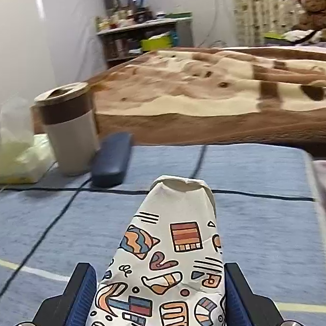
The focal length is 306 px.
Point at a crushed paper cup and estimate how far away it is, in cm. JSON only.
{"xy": [166, 289], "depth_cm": 10.3}
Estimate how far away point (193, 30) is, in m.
2.42
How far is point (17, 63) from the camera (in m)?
1.56
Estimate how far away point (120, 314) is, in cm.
9.6
